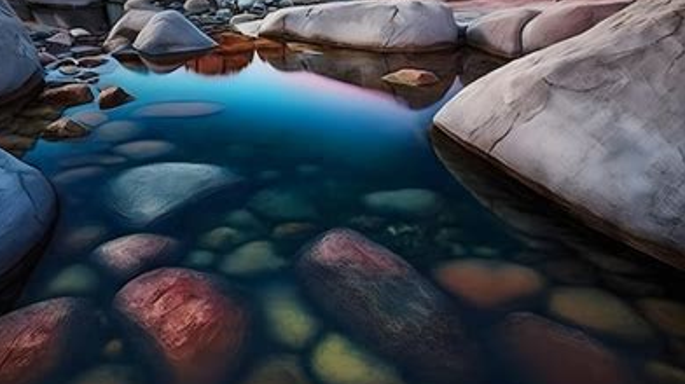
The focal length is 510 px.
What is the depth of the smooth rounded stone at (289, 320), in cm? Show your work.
Endpoints: (264, 289), (307, 344)
Physical span ≈ 19.3 cm
Span in pixels = √((307 - 264)² + (344 - 289)²) = 70 px
Depth = focal length × physical span / span in pixels = 510 × 19.3 / 70 = 140.6 cm
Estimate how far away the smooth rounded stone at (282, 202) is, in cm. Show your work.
Endpoints: (248, 205), (314, 205)
Physical span ≈ 25.7 cm
Span in pixels = 314 - 248 = 66 px
Depth = focal length × physical span / span in pixels = 510 × 25.7 / 66 = 198.6 cm
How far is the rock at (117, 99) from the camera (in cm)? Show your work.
Endpoints: (98, 105), (131, 95)
Physical span ≈ 23.2 cm
Span in pixels = √((131 - 98)² + (105 - 95)²) = 34 px
Depth = focal length × physical span / span in pixels = 510 × 23.2 / 34 = 348.0 cm
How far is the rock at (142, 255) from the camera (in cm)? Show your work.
Endpoints: (99, 268), (175, 238)
Physical span ≈ 26.7 cm
Span in pixels = √((175 - 99)² + (268 - 238)²) = 82 px
Depth = focal length × physical span / span in pixels = 510 × 26.7 / 82 = 166.1 cm
